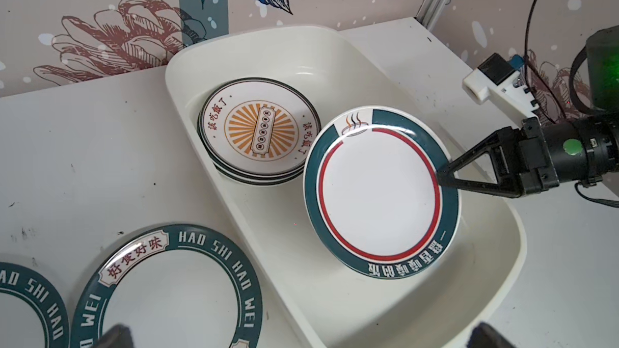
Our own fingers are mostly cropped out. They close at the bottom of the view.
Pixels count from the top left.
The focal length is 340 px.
does the gripper need to shift right to line up with the lettered plate near (182,310)
Reply YES or NO.
NO
After a 0.1 m push forward along its pointing axis, is the end effector still shy of the lettered plate near (182,310)? Reply YES or NO.
YES
